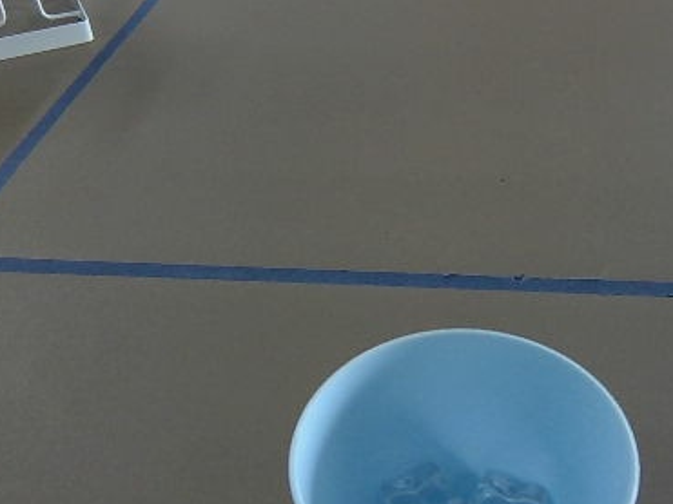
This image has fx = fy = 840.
From the viewpoint of this photo, the point at (429, 280) is 36.6 centimetres away.
The vector from the point at (89, 220) to the point at (138, 370) has a length of 11.3 centimetres.
Between the point at (138, 370) and the point at (46, 278), the one that comes first in depth is the point at (138, 370).
The point at (516, 238) lies at roughly 38.4 centimetres from the camera.
Between the point at (216, 314) and the point at (89, 220), the lens is nearest to the point at (216, 314).
As far as I can tell, the point at (117, 252) is 40.0 centimetres from the camera.
